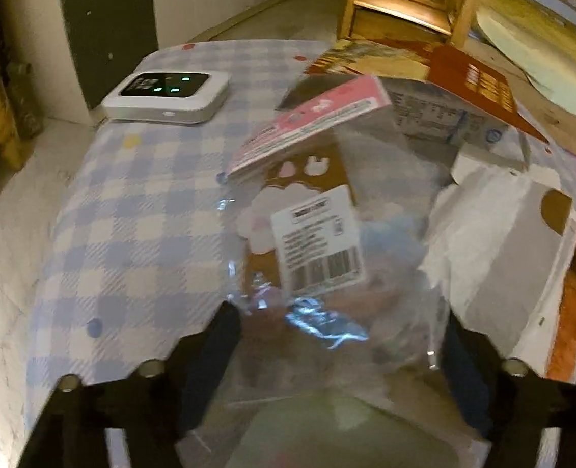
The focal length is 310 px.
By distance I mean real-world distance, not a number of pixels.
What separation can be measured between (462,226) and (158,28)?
1.23 meters

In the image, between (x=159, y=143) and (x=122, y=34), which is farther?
(x=122, y=34)

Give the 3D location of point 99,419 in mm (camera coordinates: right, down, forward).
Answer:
(-52, 48, 61)

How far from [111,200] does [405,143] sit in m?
0.19

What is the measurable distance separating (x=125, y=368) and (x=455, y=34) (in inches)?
52.33

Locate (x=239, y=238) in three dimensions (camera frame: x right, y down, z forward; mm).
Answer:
(-24, 2, 150)

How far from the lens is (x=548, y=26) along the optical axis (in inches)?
46.41

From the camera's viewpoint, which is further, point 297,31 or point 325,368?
point 297,31

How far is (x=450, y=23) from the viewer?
0.95 metres

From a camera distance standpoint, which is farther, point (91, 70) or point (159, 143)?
point (91, 70)

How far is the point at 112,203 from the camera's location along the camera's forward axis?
0.527ft

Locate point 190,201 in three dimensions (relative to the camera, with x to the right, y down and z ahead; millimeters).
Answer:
(-53, -17, 163)

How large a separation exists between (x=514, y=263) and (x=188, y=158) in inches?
7.21

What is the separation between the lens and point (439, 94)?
6.59 inches

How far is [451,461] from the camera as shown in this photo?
0.297 ft

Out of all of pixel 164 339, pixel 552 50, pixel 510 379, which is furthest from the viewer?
pixel 552 50

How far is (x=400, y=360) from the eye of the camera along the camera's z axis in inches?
4.19

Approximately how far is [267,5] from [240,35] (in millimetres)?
522

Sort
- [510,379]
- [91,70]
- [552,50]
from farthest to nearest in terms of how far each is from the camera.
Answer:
[552,50] → [91,70] → [510,379]

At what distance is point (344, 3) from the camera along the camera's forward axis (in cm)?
178.3

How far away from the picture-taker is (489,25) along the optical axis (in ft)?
2.58

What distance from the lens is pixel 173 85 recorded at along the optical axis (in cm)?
20.2

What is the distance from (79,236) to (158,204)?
51mm
